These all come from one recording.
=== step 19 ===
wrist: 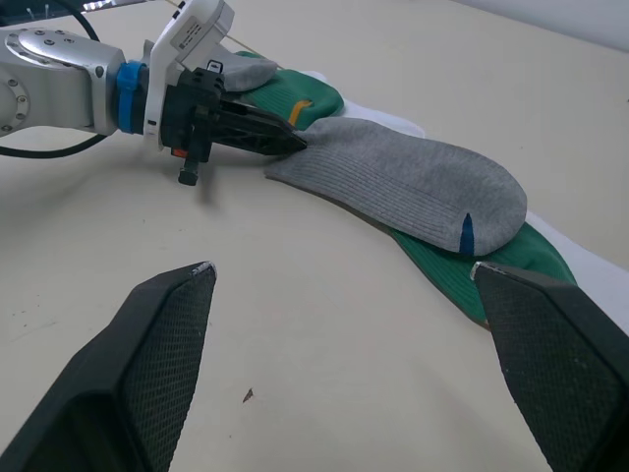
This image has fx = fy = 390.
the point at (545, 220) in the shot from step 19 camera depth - 26.5 centimeters
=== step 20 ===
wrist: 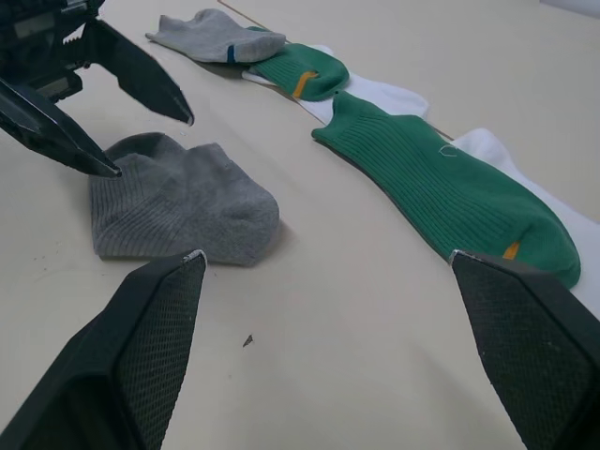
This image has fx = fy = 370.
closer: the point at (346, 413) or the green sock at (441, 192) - the point at (346, 413)
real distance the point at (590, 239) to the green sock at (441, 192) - 9.0 centimeters
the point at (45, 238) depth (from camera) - 22.3 centimeters
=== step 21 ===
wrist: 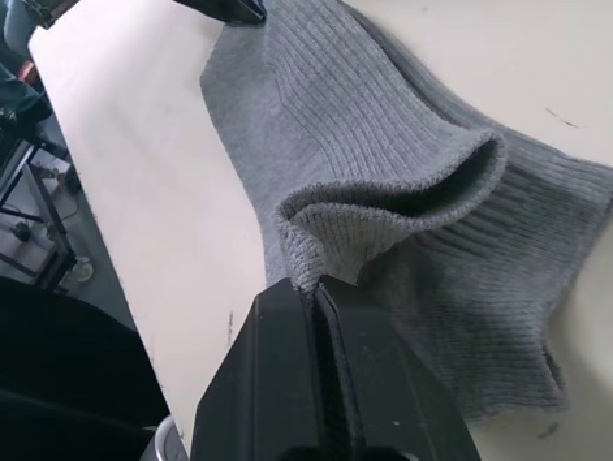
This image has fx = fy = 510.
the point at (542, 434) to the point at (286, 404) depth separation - 5.5 centimeters
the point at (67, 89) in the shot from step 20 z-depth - 21.4 centimeters
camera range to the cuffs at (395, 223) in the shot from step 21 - 10.9 centimeters
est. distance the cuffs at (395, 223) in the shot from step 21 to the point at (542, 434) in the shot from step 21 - 5.9 centimeters
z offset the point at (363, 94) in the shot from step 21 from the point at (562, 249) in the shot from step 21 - 4.6 centimeters
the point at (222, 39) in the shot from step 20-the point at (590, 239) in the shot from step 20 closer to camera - the point at (590, 239) in the shot from step 20
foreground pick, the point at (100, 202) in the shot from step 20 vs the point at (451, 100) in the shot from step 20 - the point at (100, 202) in the shot from step 20
